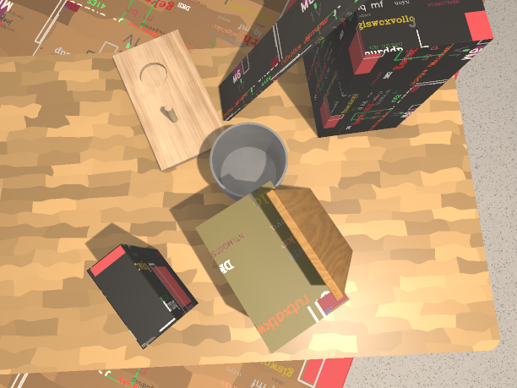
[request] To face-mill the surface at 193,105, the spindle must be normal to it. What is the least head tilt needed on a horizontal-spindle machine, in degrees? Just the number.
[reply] 90
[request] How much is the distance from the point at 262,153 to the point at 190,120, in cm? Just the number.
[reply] 8.2
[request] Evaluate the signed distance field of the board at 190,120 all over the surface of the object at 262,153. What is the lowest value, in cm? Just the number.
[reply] 0.7
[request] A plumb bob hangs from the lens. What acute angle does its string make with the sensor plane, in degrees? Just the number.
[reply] 79
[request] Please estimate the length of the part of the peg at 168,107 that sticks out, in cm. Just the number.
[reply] 3.1
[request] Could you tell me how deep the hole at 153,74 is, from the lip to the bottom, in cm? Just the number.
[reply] 0.5
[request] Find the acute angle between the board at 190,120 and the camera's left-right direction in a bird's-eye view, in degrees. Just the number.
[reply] 65
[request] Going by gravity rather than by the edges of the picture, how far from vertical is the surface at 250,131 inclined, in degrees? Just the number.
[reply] 2
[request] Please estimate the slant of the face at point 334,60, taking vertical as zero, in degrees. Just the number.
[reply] 0
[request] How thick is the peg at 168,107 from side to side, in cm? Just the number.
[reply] 0.7
